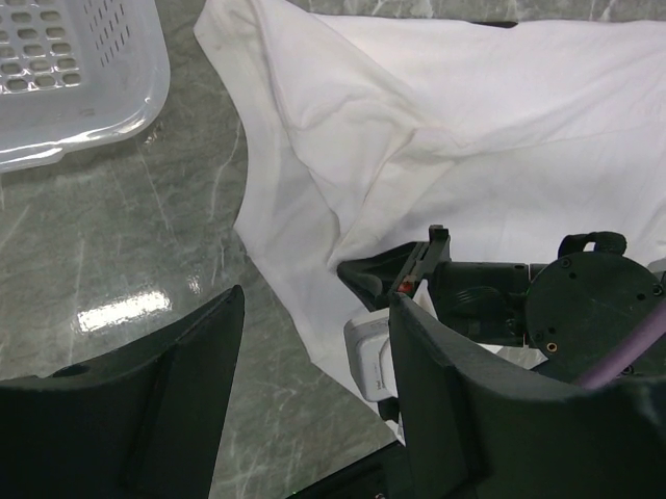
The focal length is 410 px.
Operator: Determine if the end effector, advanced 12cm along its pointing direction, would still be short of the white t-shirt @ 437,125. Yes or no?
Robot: yes
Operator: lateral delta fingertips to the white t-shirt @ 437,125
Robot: 11.0cm right
